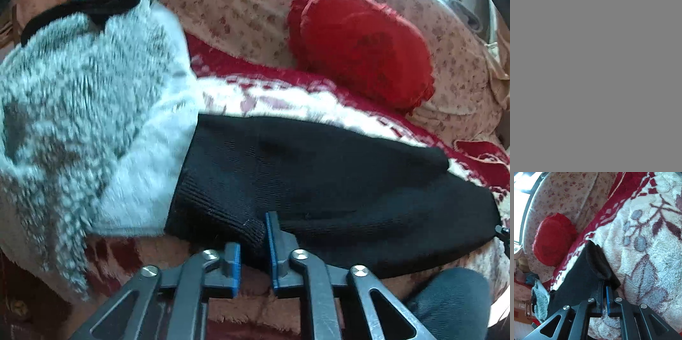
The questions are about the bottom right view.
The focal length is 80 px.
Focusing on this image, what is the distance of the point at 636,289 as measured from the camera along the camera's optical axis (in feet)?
0.329

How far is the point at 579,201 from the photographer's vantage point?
38.0 cm

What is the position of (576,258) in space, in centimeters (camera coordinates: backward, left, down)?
(-26.1, 7.2, 0.7)

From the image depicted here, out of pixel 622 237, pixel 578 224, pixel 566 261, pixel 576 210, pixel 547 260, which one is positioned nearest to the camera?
pixel 622 237

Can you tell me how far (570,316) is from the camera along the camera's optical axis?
2.25 inches

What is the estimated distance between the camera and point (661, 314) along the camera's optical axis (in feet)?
0.182

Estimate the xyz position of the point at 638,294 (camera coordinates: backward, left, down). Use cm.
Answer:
(-9.6, -5.9, 5.6)

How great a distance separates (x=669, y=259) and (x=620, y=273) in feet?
0.268

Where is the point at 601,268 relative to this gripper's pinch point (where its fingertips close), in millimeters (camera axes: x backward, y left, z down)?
(-11, 3, -27)

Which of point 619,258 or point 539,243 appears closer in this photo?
point 619,258

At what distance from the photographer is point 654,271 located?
0.286 ft

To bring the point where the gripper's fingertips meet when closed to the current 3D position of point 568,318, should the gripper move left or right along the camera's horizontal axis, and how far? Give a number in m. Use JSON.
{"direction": "left", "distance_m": 0.037}

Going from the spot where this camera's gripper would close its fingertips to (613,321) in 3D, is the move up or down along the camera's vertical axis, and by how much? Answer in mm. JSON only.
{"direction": "down", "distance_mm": 70}

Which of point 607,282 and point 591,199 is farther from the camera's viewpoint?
point 591,199

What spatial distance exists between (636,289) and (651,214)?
0.124m

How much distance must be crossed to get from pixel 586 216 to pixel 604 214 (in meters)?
0.237

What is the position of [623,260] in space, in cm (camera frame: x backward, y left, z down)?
(-13.0, -4.3, 0.8)

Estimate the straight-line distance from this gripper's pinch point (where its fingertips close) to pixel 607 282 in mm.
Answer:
15

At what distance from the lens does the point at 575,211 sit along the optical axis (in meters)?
0.412

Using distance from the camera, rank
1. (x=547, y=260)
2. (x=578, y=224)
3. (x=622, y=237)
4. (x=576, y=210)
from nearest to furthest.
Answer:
(x=622, y=237) < (x=576, y=210) < (x=578, y=224) < (x=547, y=260)

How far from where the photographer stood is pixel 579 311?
0.058m

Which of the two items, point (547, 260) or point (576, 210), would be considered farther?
point (547, 260)

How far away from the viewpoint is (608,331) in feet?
0.350

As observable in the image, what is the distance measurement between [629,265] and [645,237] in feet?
0.169

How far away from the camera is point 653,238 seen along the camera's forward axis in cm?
9.2

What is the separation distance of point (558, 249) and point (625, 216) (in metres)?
0.440

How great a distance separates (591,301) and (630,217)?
15.8 cm
